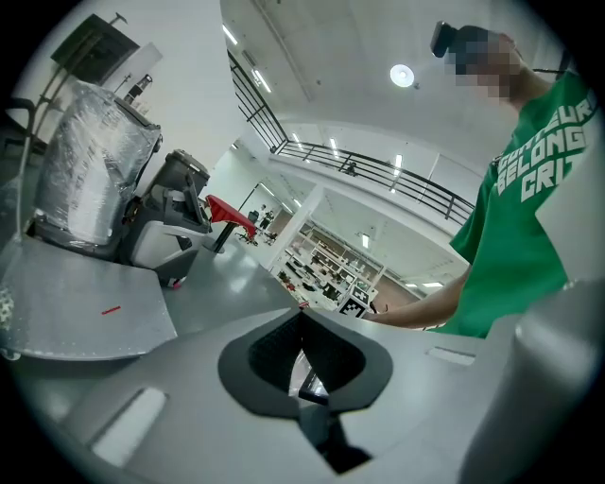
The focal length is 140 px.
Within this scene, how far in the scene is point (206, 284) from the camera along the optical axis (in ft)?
4.717

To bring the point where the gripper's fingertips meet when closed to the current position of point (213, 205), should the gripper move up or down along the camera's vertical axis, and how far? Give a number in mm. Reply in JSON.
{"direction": "up", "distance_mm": 596}

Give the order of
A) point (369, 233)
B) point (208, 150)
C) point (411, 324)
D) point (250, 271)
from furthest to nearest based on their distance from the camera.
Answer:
point (369, 233) → point (250, 271) → point (208, 150) → point (411, 324)

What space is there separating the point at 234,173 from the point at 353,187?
433.2 cm

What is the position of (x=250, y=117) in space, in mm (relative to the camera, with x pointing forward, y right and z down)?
(3203, -1419, -3556)

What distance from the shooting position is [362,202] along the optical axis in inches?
105.24

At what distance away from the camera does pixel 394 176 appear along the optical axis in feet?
9.088

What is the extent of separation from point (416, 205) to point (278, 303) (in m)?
2.977

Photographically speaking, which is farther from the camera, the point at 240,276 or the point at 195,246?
the point at 240,276

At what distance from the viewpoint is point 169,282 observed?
0.951 m

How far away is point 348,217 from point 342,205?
678 millimetres

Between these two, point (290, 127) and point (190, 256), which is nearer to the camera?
point (190, 256)

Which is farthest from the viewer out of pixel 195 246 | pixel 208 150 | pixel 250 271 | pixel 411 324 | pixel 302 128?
pixel 302 128

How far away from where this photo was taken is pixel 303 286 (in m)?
2.799

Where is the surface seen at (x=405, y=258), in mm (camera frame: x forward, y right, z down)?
(4042, 3384, 537)

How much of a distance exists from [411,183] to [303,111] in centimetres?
504.6

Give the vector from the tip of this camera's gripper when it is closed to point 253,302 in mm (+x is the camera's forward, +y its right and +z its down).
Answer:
(1702, -645, 763)

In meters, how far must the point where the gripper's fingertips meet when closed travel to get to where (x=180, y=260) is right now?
1.294

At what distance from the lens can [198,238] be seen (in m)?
1.004

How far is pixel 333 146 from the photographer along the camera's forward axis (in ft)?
19.086

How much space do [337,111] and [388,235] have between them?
170.73 inches

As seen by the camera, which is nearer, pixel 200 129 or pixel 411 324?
pixel 411 324

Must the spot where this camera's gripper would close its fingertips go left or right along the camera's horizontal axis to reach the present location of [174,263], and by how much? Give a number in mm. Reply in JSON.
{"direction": "left", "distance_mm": 1017}

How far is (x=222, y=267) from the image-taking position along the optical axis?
2.016 metres

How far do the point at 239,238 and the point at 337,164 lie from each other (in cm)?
420.8

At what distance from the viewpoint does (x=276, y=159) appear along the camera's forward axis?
4.055 metres

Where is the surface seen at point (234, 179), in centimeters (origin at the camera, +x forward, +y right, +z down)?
(494.6, -251.9, -241.3)
